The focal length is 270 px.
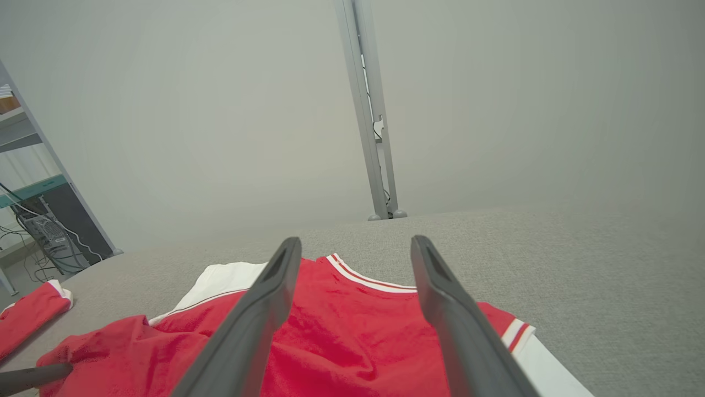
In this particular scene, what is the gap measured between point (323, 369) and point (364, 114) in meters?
0.594

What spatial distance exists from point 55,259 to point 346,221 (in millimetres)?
1559

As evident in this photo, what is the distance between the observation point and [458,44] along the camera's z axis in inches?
22.29

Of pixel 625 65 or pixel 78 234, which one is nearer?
pixel 625 65

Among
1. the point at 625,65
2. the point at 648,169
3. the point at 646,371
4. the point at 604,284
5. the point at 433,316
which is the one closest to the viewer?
the point at 433,316

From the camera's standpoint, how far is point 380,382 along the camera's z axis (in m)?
0.182

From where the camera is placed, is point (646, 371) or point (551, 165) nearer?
point (646, 371)

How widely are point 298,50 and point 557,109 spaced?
0.592m

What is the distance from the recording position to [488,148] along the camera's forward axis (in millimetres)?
645

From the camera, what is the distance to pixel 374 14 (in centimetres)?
57.0

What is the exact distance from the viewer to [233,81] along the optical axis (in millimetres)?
654

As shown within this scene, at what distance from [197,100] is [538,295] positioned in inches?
31.67

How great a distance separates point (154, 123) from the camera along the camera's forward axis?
0.717m

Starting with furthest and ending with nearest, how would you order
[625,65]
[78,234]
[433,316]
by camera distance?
[78,234] > [625,65] > [433,316]

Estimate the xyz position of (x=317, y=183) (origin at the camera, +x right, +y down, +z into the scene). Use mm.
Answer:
(-97, -100, 744)

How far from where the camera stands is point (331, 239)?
42.0cm

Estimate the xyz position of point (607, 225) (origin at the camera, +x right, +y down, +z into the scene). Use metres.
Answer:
(0.313, 0.008, 0.322)

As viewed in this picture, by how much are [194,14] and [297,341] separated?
748mm

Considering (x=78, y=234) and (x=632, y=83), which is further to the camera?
(x=78, y=234)

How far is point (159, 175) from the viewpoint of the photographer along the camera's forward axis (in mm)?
782

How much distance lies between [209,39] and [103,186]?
58.0cm

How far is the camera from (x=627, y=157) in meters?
0.597

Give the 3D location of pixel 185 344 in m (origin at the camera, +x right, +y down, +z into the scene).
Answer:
(-0.137, 0.103, 0.219)
